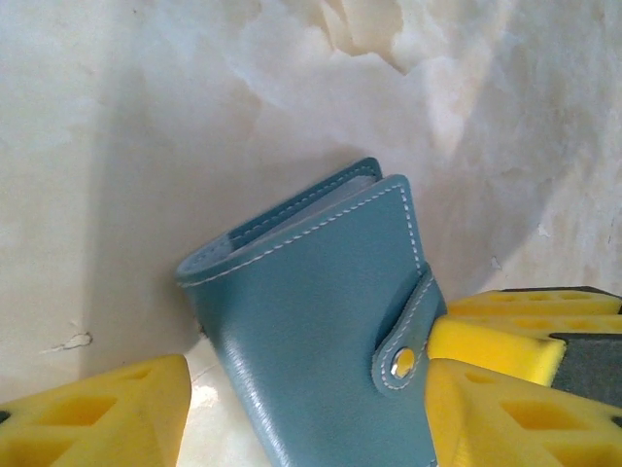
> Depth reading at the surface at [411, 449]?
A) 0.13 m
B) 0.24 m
A)
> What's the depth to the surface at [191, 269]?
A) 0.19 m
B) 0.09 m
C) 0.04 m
B)
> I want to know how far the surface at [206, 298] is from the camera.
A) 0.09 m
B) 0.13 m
A)
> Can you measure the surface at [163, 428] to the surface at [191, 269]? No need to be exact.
0.03 m.
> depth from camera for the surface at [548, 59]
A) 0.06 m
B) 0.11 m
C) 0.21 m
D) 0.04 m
C)
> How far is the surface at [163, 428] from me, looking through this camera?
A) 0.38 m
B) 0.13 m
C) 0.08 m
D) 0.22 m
C)
